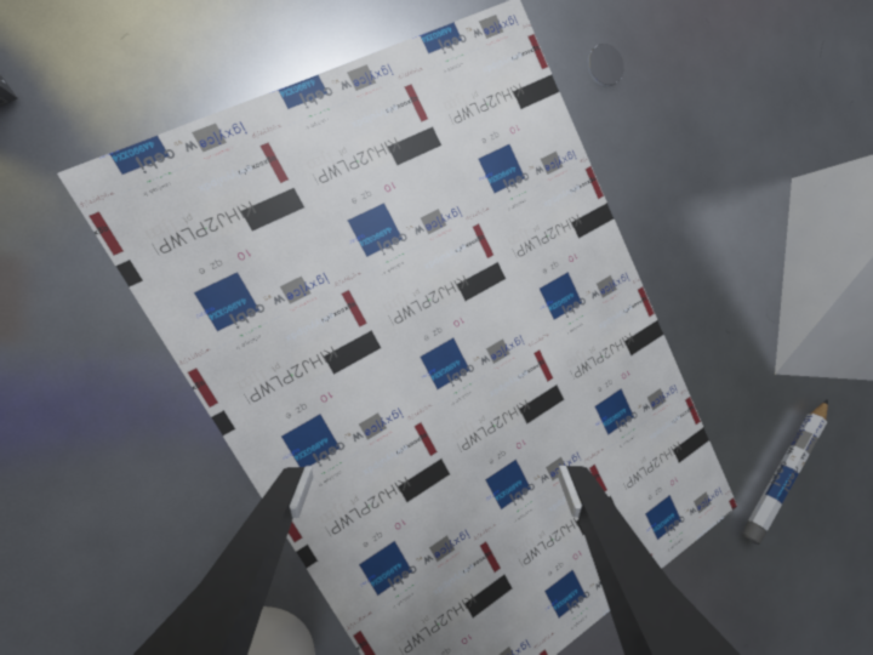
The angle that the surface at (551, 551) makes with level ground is 0 deg.
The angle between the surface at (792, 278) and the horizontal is 90 deg.
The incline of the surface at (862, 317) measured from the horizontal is 33 deg.
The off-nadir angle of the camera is 15 deg.
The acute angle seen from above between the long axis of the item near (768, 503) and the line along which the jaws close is 53 deg.
